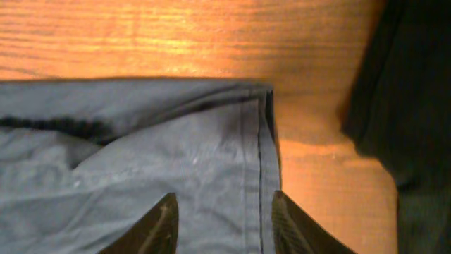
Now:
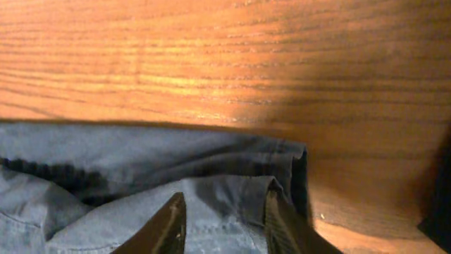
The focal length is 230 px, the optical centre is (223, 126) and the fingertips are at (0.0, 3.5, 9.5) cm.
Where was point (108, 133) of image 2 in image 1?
[110, 88]
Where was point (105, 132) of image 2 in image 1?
[106, 87]
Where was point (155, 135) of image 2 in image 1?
[155, 86]
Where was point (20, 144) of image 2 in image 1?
[11, 103]
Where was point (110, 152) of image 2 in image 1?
[113, 104]
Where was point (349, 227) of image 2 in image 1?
[301, 142]
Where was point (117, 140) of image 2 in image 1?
[118, 93]
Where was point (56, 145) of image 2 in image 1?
[52, 101]
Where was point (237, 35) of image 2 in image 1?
[220, 7]
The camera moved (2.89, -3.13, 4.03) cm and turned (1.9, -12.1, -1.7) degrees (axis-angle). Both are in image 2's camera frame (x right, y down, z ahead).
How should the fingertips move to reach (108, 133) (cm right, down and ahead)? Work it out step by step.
In image 1: (110, 88)
Lens distortion: small
With the camera's turn undone = (110, 88) rotated by (-1.9, 12.1, 1.7) degrees = (167, 96)
Parallax in x = 167 - 108 = 59 px
Pixels from centre = 167 - 223 = -56 px
Depth = (focal length * move right - pixels from centre * move ahead) / parallax = (230 * 2.89 - (-56) * 4.03) / 59 = (664.7 - (-225.68)) / 59 = 890.38 / 59 = 15.1 cm
Right of the camera = (x - centre x) * depth / focal length = (108 - 223) * 15.1 / 230 = -7.5 cm
Down from the camera = (y - centre y) * depth / focal length = (133 - 126) * 15.1 / 230 = 0.5 cm
From the fingertips = (right, down, depth) - fingertips = (-7.5, 0.5, 15.1) - (0.0, 3.5, 9.5) = (-7.5, -3.0, 5.6) cm
Between the fingers? no
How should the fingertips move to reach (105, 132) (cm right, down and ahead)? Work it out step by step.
In image 1: (106, 87)
Lens distortion: small
With the camera's turn undone = (106, 87) rotated by (-1.9, 12.1, 1.7) degrees = (163, 95)
Parallax in x = 163 - 105 = 58 px
Pixels from centre = 163 - 223 = -60 px
Depth = (focal length * move right - pixels from centre * move ahead) / parallax = (230 * 2.89 - (-60) * 4.03) / 58 = (664.7 - (-241.8)) / 58 = 906.5 / 58 = 15.6 cm
Right of the camera = (x - centre x) * depth / focal length = (105 - 223) * 15.6 / 230 = -8.0 cm
Down from the camera = (y - centre y) * depth / focal length = (132 - 126) * 15.6 / 230 = 0.4 cm
From the fingertips = (right, down, depth) - fingertips = (-8.0, 0.4, 15.6) - (0.0, 3.5, 9.5) = (-8.0, -3.1, 6.1) cm
Between the fingers? no
